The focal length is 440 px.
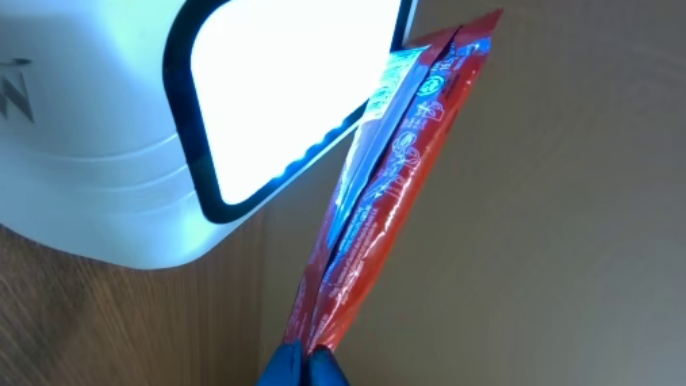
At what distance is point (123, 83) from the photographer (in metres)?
0.072

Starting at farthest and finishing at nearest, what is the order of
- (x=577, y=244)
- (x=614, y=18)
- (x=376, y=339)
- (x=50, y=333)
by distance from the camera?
1. (x=376, y=339)
2. (x=577, y=244)
3. (x=614, y=18)
4. (x=50, y=333)

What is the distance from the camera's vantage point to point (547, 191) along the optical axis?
286 mm

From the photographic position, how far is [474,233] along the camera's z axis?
33.0 centimetres

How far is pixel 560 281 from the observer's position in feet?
1.084

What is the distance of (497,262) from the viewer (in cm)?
34.0

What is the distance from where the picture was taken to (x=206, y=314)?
355 millimetres

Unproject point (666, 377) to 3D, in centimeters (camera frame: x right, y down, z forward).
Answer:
(24.8, 14.2, 35.5)

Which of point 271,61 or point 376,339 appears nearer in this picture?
point 271,61

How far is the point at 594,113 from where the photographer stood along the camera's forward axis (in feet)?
0.806

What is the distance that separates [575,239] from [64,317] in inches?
11.83

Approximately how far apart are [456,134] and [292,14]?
7.90 inches

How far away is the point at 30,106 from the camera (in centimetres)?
7.0

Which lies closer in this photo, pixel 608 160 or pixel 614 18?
pixel 614 18

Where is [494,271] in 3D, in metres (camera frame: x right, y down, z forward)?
(0.116, 0.061, 0.348)

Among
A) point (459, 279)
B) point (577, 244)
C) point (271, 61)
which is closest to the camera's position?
point (271, 61)

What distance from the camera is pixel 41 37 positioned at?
61 millimetres

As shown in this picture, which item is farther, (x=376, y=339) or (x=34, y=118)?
(x=376, y=339)

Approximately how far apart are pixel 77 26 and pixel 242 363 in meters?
0.577

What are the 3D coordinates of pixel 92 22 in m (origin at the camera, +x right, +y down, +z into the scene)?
(-0.038, -0.026, 0.063)

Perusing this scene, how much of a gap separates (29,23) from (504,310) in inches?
15.02

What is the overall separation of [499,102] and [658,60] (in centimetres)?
7.1

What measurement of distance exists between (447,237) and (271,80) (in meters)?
0.262
